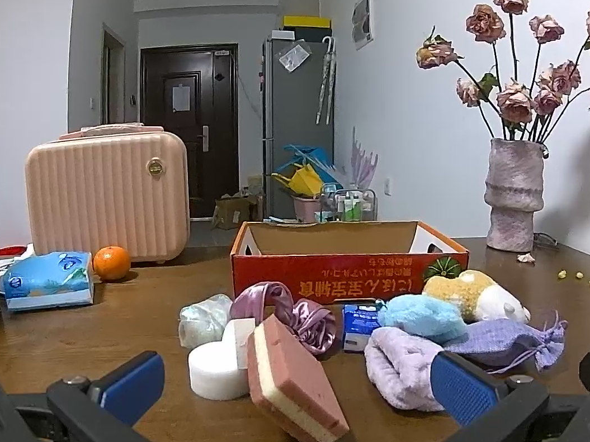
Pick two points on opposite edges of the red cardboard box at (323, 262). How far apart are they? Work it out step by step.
Actual span ≈ 32.6 cm
Endpoints: (231, 263), (467, 262)
Apparent span = √((467 - 231)² + (263 - 262)²) = 236 px
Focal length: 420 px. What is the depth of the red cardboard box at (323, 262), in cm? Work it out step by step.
Depth = focal length · actual span / apparent span = 420 · 32.6 / 236 = 58.0 cm
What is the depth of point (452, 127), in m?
1.477
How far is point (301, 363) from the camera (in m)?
0.317
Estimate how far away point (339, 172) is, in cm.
294.7
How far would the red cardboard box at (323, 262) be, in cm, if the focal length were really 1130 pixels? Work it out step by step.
Depth = focal length · actual span / apparent span = 1130 · 32.6 / 236 = 156.1 cm
